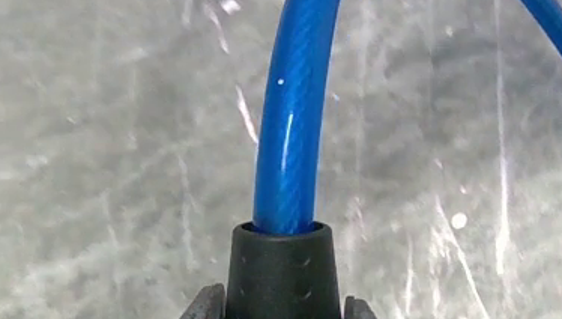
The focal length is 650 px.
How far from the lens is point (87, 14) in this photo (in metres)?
0.271

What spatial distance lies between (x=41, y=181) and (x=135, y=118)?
0.044m

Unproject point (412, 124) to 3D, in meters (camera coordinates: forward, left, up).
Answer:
(0.306, -0.062, 0.016)

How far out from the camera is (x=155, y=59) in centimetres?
27.5

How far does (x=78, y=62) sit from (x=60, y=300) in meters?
0.093

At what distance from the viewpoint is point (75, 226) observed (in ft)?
0.818

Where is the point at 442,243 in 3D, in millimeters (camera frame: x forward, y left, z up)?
(295, -75, -39)

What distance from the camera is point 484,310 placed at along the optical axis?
0.294 meters

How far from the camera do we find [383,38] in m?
0.312

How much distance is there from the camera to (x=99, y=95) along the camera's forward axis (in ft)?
0.867

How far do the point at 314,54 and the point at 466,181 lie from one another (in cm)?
19.6

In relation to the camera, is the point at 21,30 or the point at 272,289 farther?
the point at 21,30

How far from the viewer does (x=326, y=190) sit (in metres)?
0.284

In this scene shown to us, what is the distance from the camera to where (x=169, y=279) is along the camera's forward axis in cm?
25.4

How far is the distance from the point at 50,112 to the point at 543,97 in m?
0.238

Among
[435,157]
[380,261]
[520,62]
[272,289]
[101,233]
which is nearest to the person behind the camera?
[272,289]

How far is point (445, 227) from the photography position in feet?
0.977

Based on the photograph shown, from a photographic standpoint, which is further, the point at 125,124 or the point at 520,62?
the point at 520,62

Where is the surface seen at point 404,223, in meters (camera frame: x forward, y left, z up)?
(0.292, -0.057, -0.029)

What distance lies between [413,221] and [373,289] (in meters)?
0.038

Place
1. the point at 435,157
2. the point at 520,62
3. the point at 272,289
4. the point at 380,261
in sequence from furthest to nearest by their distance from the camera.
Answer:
the point at 520,62 > the point at 435,157 > the point at 380,261 > the point at 272,289

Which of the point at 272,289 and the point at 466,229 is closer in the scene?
the point at 272,289

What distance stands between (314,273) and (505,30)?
0.846ft
